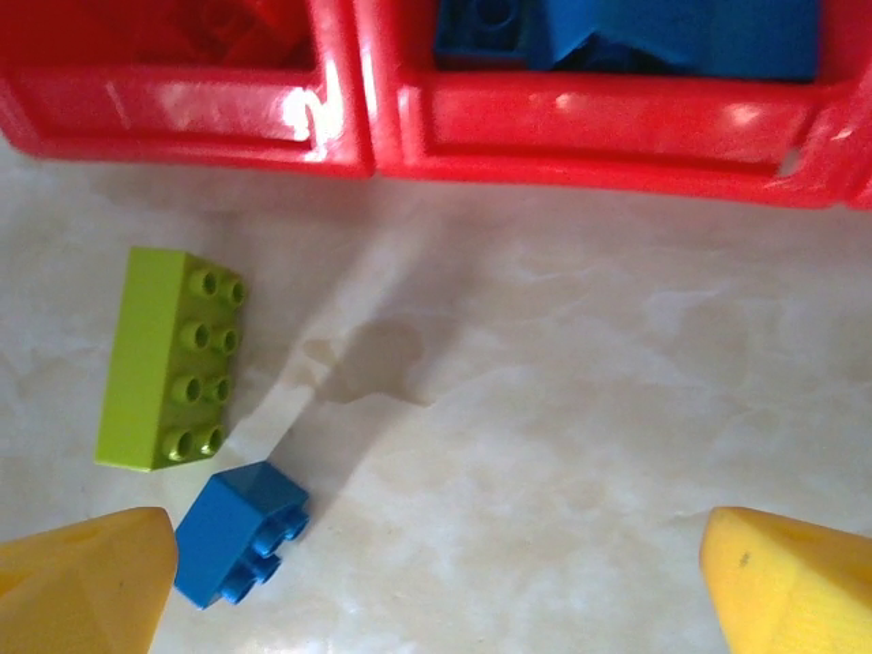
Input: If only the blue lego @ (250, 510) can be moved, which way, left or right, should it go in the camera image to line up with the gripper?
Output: right
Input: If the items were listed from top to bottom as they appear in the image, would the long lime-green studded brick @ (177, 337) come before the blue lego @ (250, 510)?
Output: yes
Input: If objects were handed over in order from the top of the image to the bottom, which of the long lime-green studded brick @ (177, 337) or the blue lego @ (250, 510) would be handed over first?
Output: the long lime-green studded brick
